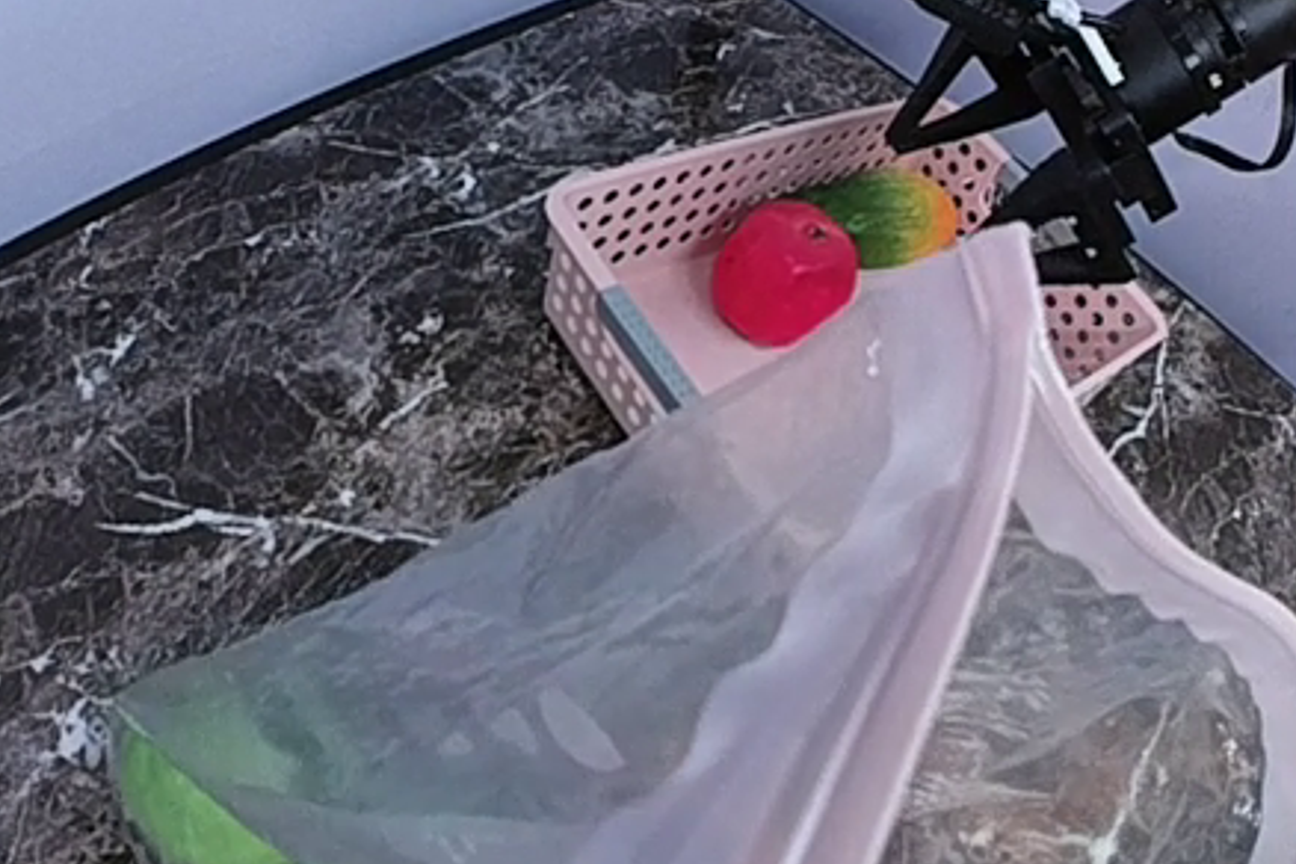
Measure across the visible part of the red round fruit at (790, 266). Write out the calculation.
Physical span ≈ 7.5 cm
Edge pixels: (731, 326), (834, 223)
Apparent span = √((834 - 731)² + (326 - 223)²) = 146 px
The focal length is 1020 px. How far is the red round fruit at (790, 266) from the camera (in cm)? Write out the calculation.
Distance = focal length × physical span / apparent span = 1020 × 7.5 / 146 = 52.4 cm
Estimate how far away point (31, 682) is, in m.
0.34
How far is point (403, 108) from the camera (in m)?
0.61
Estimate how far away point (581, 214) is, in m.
0.49
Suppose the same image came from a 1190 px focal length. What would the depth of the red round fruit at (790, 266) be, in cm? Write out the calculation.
Distance = focal length × physical span / apparent span = 1190 × 7.5 / 146 = 61.1 cm
